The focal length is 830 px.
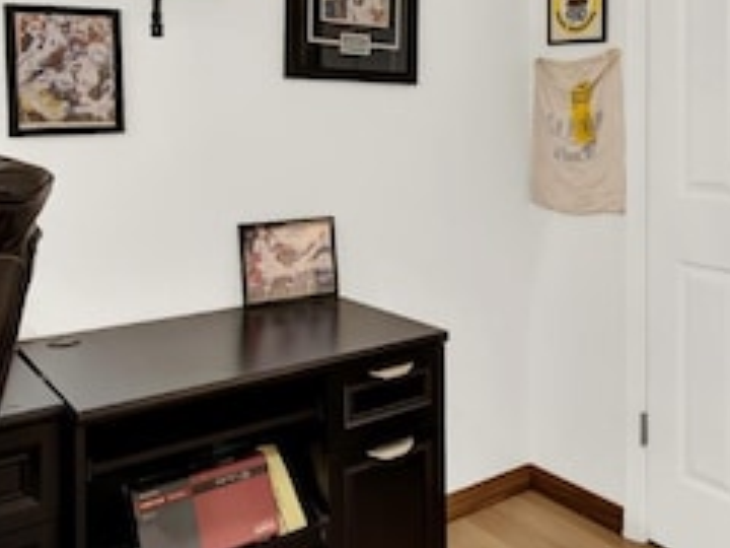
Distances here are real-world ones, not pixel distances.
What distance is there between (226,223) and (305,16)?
60 centimetres

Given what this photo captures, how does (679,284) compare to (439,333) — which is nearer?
(439,333)

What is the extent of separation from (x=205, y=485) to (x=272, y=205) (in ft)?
2.63

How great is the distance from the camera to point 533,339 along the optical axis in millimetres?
2867

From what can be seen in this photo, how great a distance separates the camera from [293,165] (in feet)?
7.48

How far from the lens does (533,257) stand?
9.24 feet

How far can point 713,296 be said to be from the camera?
2237mm

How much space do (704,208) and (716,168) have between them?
4.7 inches

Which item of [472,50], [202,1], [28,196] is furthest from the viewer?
[472,50]

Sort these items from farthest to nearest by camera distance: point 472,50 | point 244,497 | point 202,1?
1. point 472,50
2. point 202,1
3. point 244,497

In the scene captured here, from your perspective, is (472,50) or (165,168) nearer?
(165,168)

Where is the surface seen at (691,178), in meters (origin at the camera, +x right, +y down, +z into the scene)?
(0.93, -0.27, 2.24)

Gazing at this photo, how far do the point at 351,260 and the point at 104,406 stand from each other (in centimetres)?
103

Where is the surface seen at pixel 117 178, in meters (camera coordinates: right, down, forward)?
(-0.57, -0.24, 2.01)

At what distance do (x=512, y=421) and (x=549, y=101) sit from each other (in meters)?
1.08

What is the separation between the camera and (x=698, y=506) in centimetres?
238

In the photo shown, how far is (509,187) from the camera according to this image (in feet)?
8.96

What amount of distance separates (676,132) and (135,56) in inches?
57.9

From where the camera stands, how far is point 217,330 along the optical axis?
78.7 inches

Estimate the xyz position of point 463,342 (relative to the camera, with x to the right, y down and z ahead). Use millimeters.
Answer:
(330, 201, 2700)

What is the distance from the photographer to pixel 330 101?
7.62 feet

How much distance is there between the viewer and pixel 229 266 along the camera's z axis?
7.22 ft
